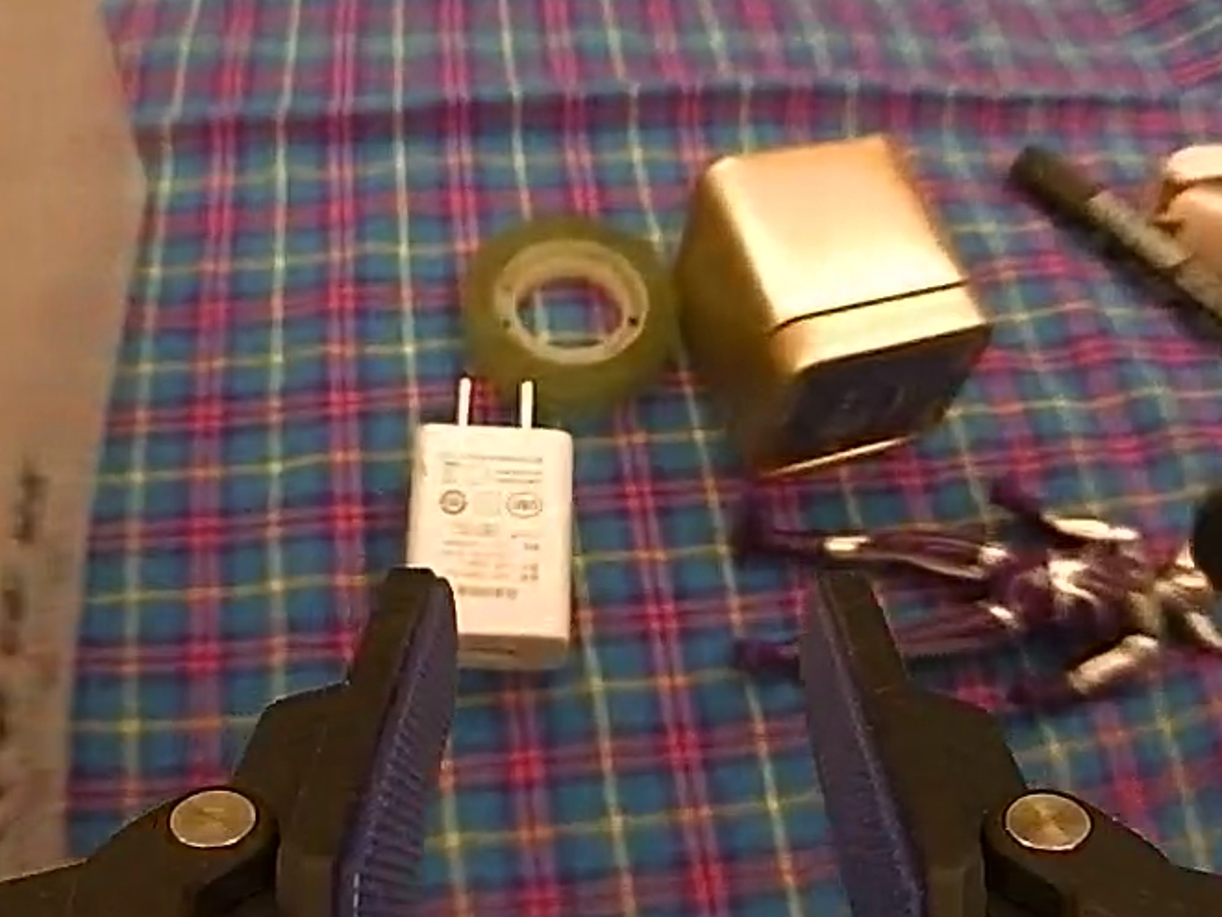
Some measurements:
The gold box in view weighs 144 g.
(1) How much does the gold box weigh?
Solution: The gold box weighs 144 g.
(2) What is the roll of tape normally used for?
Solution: It is normally used for sticking or sealing things such as paper and packages.
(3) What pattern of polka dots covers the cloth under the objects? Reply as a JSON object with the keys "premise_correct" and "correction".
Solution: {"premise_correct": false, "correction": "The cloth has a plaid pattern, not polka dots."}
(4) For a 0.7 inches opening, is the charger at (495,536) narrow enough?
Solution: No
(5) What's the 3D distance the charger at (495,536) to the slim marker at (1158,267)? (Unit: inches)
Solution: 7.3 inches
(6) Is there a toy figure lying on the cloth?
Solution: Yes, a toy figure is lying on the cloth at the right.
